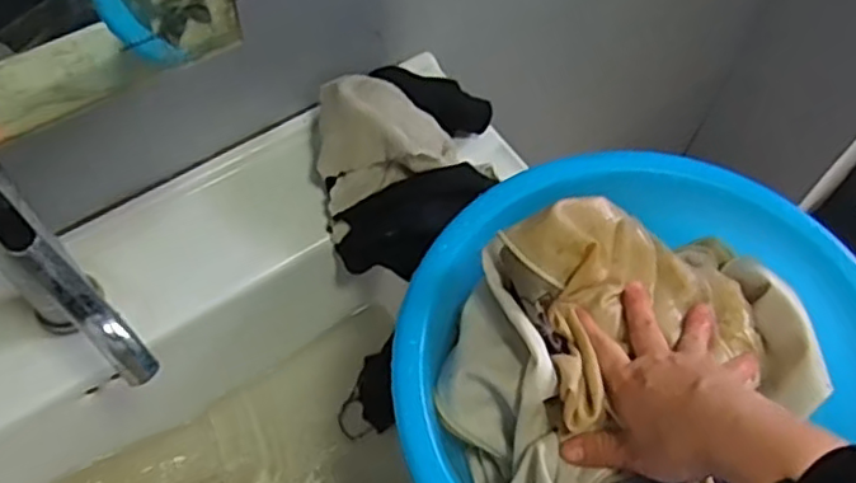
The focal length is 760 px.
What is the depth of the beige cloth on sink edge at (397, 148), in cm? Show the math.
Opposite edges: (340, 77), (339, 242)
Actual size ≈ 14.5 cm
Size in pixels = √((340 - 339)² + (242 - 77)²) = 165 px
Distance from the camera = focal length × actual size / size in pixels = 760 × 14.5 / 165 = 66.8 cm
